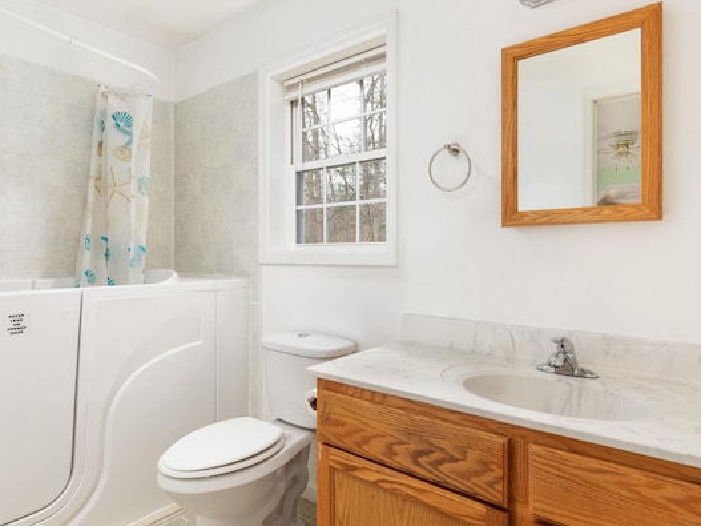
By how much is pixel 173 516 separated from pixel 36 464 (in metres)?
0.63

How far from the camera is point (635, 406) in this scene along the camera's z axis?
1.02 metres

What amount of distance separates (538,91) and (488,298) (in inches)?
26.8

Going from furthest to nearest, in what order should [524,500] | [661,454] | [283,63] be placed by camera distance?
[283,63], [524,500], [661,454]

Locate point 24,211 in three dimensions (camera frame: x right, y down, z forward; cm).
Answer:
(-162, -26, 214)

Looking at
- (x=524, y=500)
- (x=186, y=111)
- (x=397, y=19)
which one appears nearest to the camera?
(x=524, y=500)

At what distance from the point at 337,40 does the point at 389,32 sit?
29cm

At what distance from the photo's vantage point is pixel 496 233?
145cm

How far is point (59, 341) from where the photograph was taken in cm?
163

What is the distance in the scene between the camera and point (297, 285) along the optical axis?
2.06 metres

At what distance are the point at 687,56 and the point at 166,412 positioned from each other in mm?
2247

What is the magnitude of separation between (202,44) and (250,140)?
79 cm

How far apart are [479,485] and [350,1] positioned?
185 cm

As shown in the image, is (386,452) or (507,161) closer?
(386,452)

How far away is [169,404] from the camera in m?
1.97

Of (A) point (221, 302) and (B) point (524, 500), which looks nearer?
(B) point (524, 500)

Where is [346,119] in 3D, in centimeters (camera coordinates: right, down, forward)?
(-2, -70, 209)

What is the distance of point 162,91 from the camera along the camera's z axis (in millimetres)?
2687

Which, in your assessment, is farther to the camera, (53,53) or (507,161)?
(53,53)

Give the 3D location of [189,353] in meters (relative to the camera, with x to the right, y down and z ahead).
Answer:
(-0.76, 0.42, 2.05)

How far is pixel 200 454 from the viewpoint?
4.73 feet

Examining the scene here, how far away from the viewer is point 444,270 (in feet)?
5.18

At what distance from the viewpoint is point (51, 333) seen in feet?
5.28
